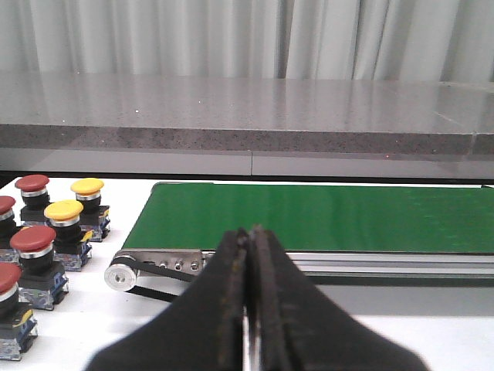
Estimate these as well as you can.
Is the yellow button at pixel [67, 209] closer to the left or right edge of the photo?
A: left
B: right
A: left
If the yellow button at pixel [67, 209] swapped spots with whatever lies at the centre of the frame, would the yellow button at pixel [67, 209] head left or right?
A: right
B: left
A: right
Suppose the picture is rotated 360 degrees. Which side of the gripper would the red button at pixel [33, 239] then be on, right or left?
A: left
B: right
A: left
